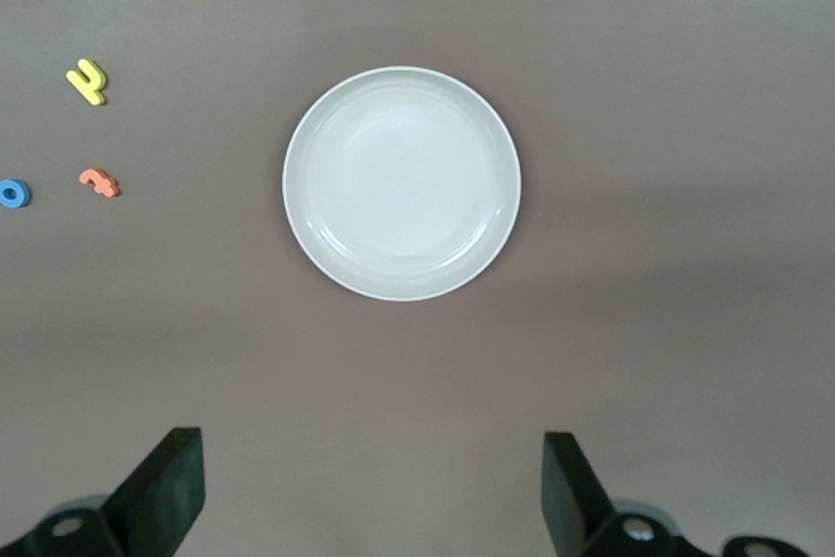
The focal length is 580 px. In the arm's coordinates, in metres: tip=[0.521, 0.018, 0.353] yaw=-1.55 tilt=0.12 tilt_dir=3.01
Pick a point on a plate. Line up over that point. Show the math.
Plate: at (404, 178)
Going straight down, the gripper lands at: (406, 209)
Offset right in the image ≈ -0.001 m
Offset up in the image ≈ 0.027 m
Image right, in the arm's axes = (cos(yaw), sin(yaw)) = (cos(-1.55), sin(-1.55)) = (0.021, -1.000)
Image up, in the arm's axes = (-sin(yaw), cos(yaw)) = (1.000, 0.021)
Move = offset right · image right + offset up · image up = -0.001 · (0.021, -1.000) + 0.027 · (1.000, 0.021) = (0.027, 0.002) m
Goal = tip + move = (0.521, 0.018) + (0.027, 0.002) = (0.548, 0.020) m
Length of the move = √(0.027² + 0.002²) = 0.027 m
Lined up to begin with (within 0.02 m)? 0.027 ≥ 0.02, so no
